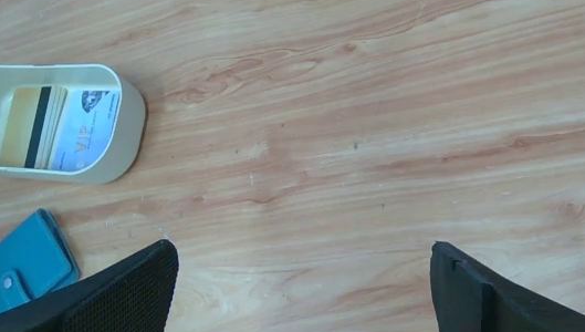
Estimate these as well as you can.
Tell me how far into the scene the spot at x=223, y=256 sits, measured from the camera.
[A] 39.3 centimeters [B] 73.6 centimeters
[A]

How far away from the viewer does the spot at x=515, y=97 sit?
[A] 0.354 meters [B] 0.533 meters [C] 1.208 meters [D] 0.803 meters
[A]

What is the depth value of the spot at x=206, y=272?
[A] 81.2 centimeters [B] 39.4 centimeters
[B]

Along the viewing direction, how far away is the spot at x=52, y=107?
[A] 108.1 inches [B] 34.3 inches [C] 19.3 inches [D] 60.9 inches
[C]

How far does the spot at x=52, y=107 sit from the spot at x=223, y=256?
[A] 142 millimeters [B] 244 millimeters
[B]

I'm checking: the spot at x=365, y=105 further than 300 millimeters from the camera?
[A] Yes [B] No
[A]

